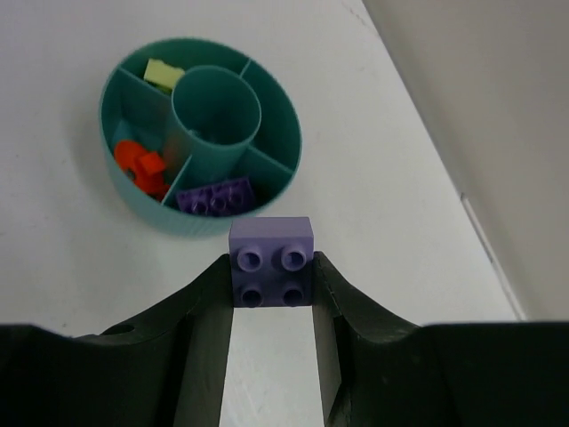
(1) Tell me: the lilac two-by-two plastic brick near <270, 245> or the dark purple flat plastic brick near <214, 197>, which is nearer the camera? Reply in plain English.
Solution: Weighing the lilac two-by-two plastic brick near <270, 245> against the dark purple flat plastic brick near <214, 197> for camera distance, the nearer is the lilac two-by-two plastic brick.
(2) Any idea how far the round teal plastic dish near <292, 142> is from the lilac two-by-two plastic brick near <270, 245>? I need it in inches. Reply in plain English.
Solution: distance from the round teal plastic dish near <292, 142> to the lilac two-by-two plastic brick near <270, 245> is roughly 7.2 inches
(3) How far away does the spot at <469, 225> sit from the point where this was shot? I need it in inches. Reply in plain English.
Solution: The range from the camera to the spot at <469, 225> is 18.9 inches.
(4) Can you tell how far the spot at <270, 59> is from the camera? I need it in inches. Reply in plain English.
Solution: Measured from the camera, the spot at <270, 59> is 16.4 inches away.
(5) Give the 3D distance separating the dark purple flat plastic brick near <214, 197> and the spot at <456, 44>. I need it in inches. Reply in plain English.
Solution: The Euclidean distance from the dark purple flat plastic brick near <214, 197> to the spot at <456, 44> measures 15.3 inches.
